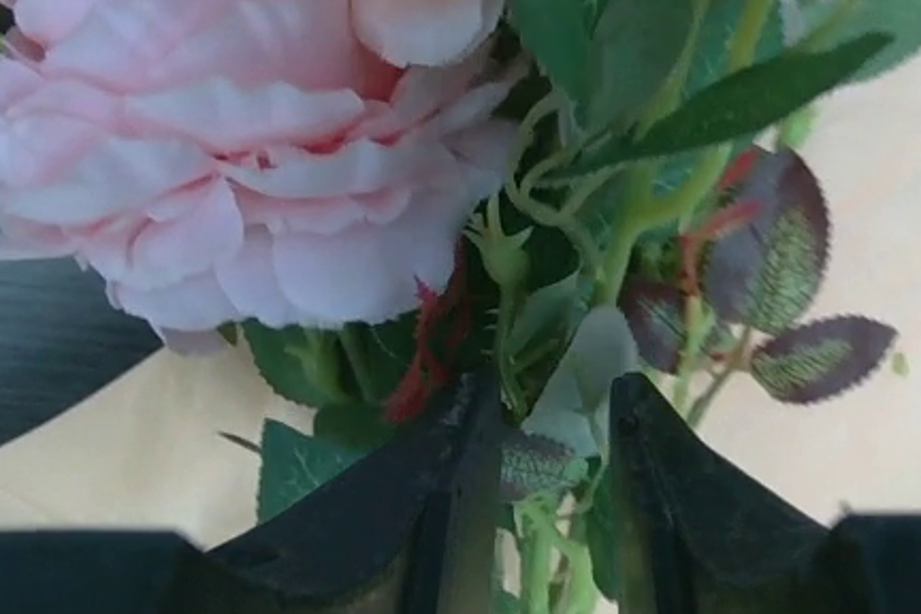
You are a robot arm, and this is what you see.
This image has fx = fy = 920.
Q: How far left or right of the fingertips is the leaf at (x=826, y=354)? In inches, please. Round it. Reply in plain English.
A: With respect to the gripper tips, the lateral displacement of the leaf at (x=826, y=354) is 2 inches right.
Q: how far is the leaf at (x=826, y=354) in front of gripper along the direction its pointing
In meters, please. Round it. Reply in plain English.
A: Only counting the approach direction, the leaf at (x=826, y=354) is forward of the fingertip plane by 0.02 meters.
